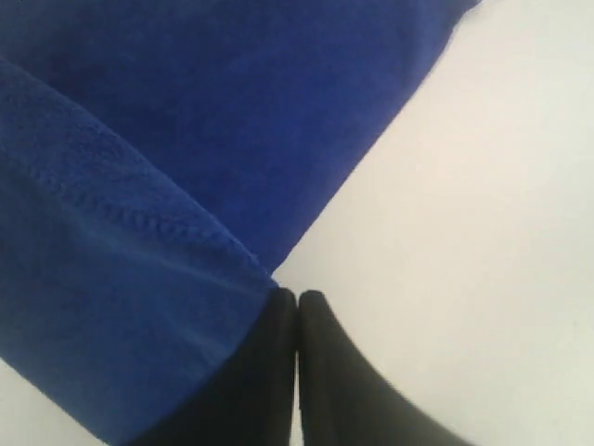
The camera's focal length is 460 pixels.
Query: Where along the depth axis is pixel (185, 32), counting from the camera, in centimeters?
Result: 33.1 cm
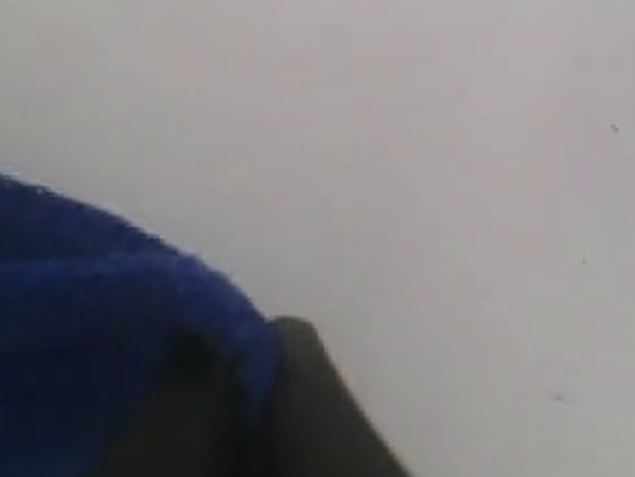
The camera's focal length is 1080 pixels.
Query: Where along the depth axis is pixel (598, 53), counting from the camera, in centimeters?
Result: 36.3 cm
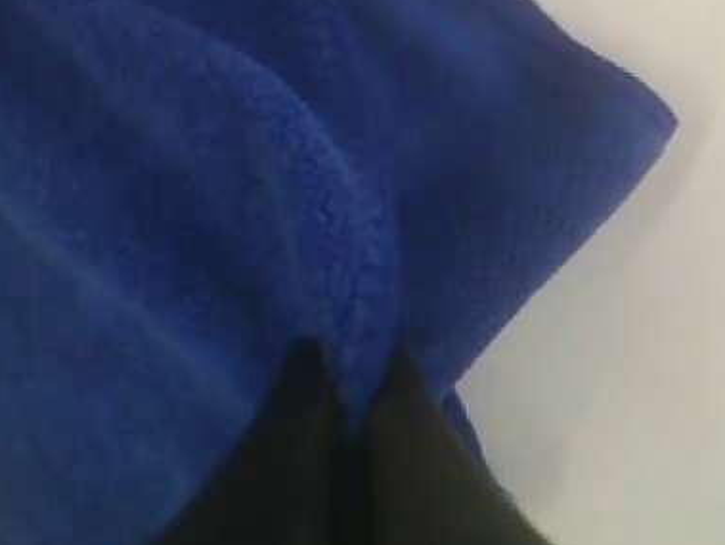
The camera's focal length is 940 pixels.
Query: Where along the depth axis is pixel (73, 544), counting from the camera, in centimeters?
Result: 17.2 cm
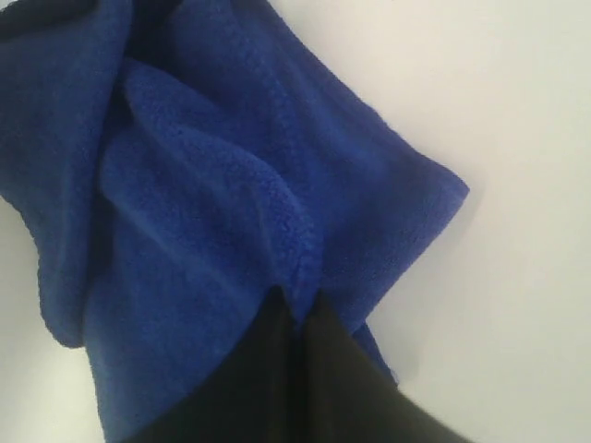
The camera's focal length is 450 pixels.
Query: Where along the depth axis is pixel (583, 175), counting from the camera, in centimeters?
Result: 18.6 cm
